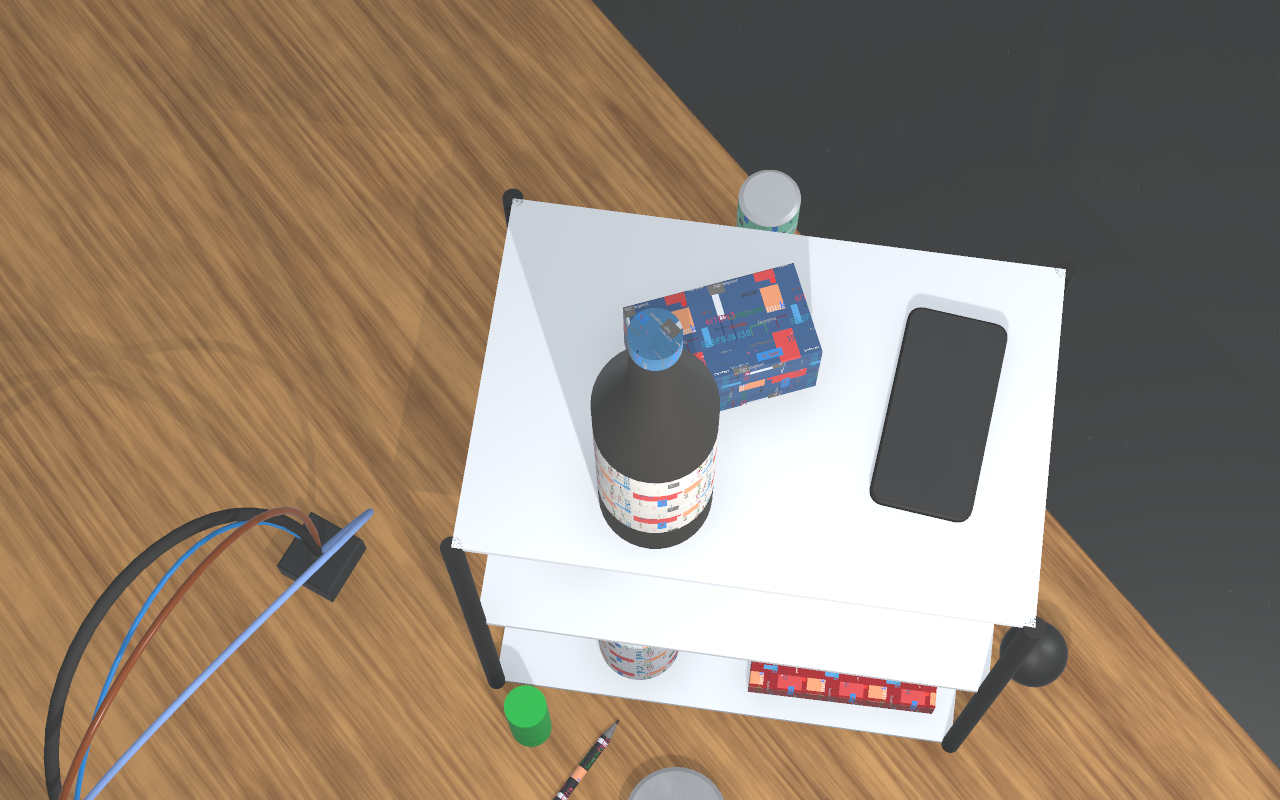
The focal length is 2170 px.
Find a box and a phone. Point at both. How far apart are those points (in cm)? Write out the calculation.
Box: pixel (747, 334), depth: about 140.9 cm
Phone: pixel (939, 415), depth: about 145.4 cm
Gap across the image: about 14.1 cm
Depth gap = 145.4 - 140.9 = 4.5 cm
Distance = sqrt(gap across the image^2 + depth gap^2) = sqrt(14.1^2 + 4.5^2) = 14.8 cm
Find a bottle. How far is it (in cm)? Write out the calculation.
Location: (655, 435)
Opposite edges: (592, 428), (718, 428)
Apparent span = 718 - 592 = 126 px
True span: about 7.3 cm
Distance from the camera = focal length * true span / apparent span = 2170 * 7.3 / 126 = 125.7 cm
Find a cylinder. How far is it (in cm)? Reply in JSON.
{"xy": [528, 715], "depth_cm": 174.5}
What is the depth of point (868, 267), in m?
1.498
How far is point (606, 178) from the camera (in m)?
1.996
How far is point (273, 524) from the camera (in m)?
1.741
